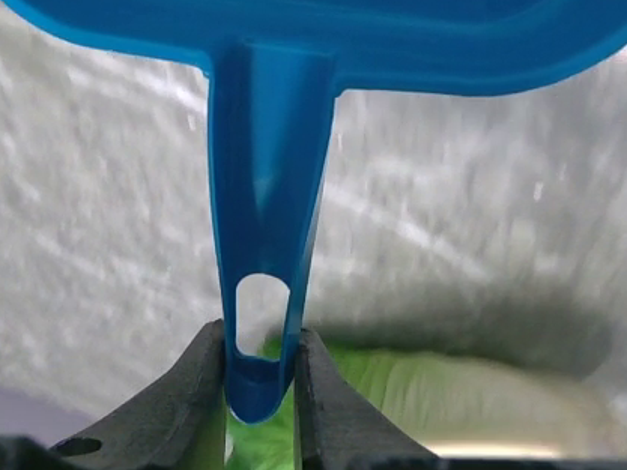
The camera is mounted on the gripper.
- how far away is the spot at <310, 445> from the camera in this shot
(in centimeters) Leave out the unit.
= 7.7
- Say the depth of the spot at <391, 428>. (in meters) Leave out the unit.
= 0.084
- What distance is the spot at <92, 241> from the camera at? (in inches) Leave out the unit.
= 11.8
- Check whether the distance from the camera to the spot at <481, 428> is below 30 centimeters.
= Yep.
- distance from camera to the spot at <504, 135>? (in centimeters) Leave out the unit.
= 18.8
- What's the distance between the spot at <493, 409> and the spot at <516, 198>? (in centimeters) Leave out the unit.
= 7.6
